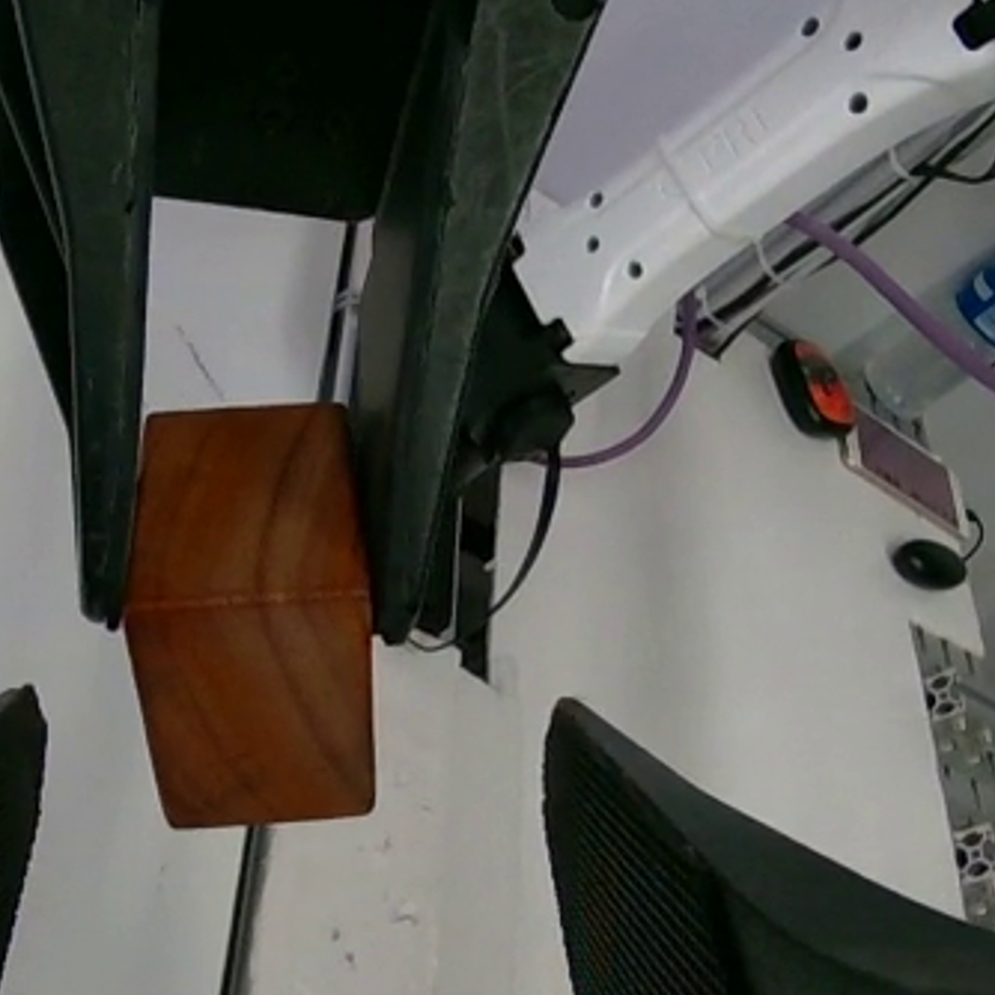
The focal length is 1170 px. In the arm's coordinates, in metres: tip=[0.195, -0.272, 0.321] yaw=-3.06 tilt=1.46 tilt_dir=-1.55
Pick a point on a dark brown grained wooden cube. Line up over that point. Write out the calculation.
Dark brown grained wooden cube: at (248, 597)
Going straight down, the gripper lands at: (286, 714)
Gap right in the picture ~ -0.012 m
Gap up in the picture ~ 0.007 m
Picture right, in the arm's axes = (cos(yaw), sin(yaw)) = (cos(-3.06), sin(-3.06)) = (-0.997, -0.082)
Picture up, in the arm's axes = (-sin(yaw), cos(yaw)) = (0.082, -0.997)
Move = gap right * picture right + gap up * picture up = -0.012 * (-0.997, -0.082) + 0.007 * (0.082, -0.997) = (0.013, -0.006) m
Goal = tip + move = (0.195, -0.272) + (0.013, -0.006) = (0.208, -0.278) m
Distance to move = sqrt(0.013**2 + (-0.006)**2) = 0.014 m
Already lined up (within 0.02 m)? 0.014 < 0.02, so yes
